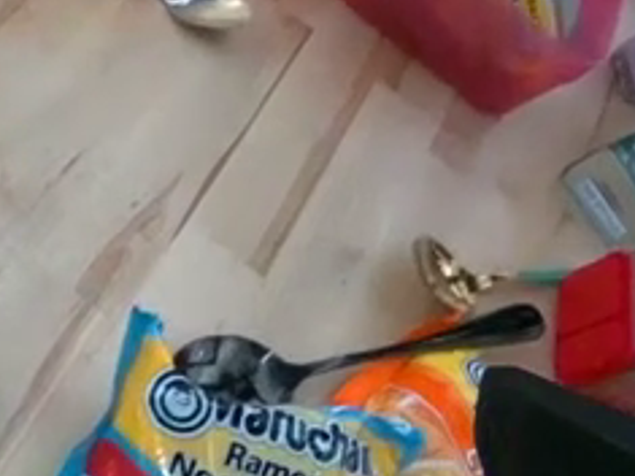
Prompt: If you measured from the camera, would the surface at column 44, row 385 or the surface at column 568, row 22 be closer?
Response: the surface at column 44, row 385

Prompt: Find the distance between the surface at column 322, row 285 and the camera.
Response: 416mm

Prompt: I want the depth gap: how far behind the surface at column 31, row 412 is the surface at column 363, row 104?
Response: 172mm

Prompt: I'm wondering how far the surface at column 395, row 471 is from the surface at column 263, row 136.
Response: 180mm

